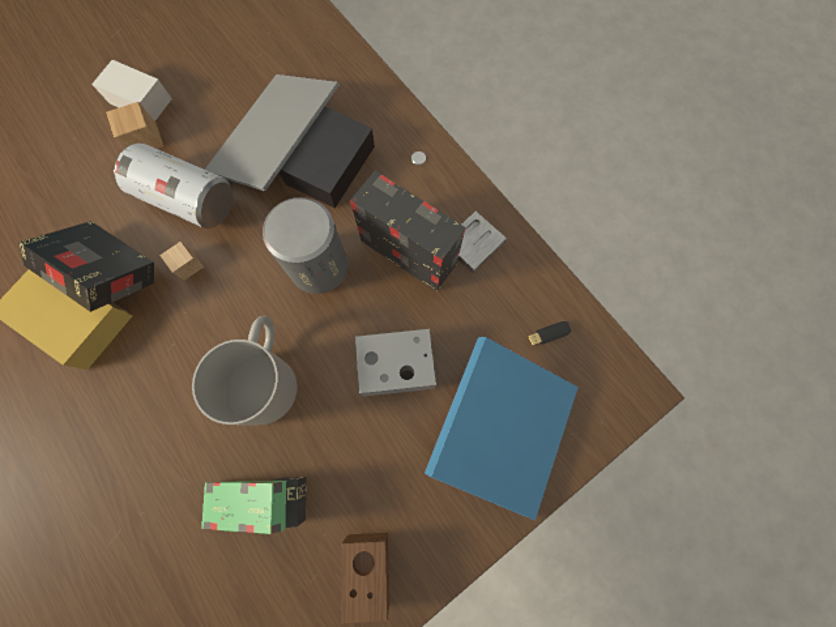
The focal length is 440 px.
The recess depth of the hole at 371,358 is 1 cm.
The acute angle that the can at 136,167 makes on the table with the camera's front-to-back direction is 67 deg.
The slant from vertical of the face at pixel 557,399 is 68 deg.
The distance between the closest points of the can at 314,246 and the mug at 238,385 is 5 cm.
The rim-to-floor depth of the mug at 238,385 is 8 cm.
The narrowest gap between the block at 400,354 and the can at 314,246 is 8 cm.
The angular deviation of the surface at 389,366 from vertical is 89 deg.
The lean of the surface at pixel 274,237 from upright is 89 deg.
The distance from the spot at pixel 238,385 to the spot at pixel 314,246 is 19 cm.
